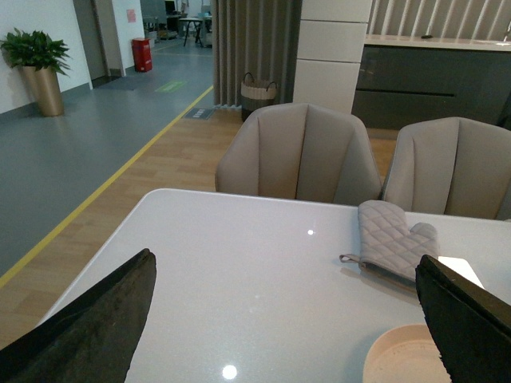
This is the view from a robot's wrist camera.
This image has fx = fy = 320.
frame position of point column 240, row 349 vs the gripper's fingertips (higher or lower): Lower
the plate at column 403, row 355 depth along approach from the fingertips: 18.6 centimeters
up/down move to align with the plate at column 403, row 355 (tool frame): Down by 33.5 centimeters
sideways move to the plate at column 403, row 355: Right by 19.4 centimeters
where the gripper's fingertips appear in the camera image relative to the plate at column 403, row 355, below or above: Above
